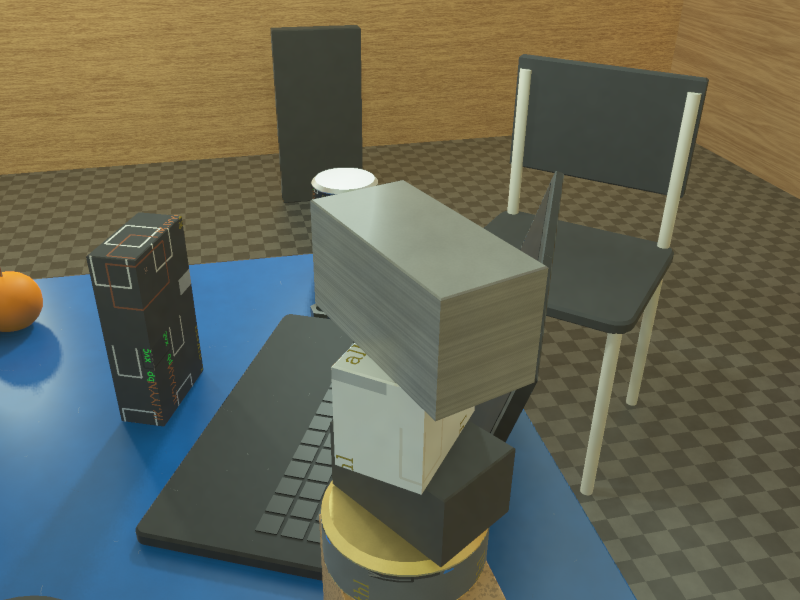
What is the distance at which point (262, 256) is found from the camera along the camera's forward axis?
273.8 cm

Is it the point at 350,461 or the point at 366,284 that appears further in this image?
the point at 350,461

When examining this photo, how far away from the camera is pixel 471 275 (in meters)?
0.27

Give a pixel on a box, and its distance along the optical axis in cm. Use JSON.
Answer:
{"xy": [147, 316], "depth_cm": 59.8}

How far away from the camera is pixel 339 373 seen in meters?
0.32

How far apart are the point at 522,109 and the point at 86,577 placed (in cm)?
153.1

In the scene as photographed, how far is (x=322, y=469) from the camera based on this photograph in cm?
58.7

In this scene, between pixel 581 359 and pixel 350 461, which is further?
pixel 581 359

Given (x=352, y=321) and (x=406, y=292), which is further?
(x=352, y=321)

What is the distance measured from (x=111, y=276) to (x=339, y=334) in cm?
24.2

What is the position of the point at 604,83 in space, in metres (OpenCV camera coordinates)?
(0.455, -0.481, 1.703)

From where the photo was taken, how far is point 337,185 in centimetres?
83.2

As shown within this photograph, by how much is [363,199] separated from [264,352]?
0.42 metres

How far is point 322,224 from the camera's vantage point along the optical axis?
328 mm

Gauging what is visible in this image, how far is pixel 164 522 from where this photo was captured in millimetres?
540

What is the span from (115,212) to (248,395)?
2.63m

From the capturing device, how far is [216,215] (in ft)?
9.98

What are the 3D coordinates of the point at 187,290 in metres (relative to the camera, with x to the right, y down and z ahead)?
(-0.185, -0.008, 0.666)
